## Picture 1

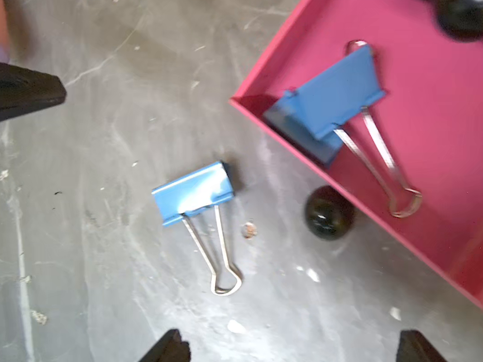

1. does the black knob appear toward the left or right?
right
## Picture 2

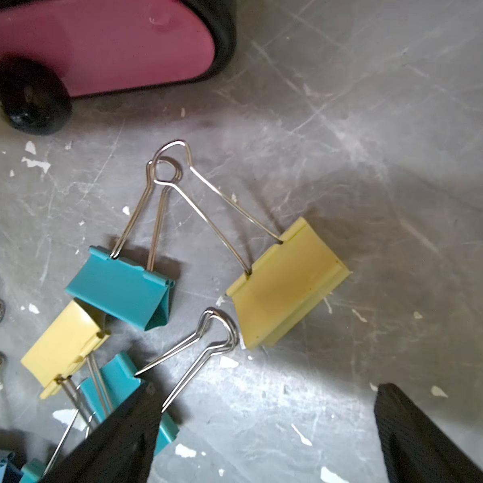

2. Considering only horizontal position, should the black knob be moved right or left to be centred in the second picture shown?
right
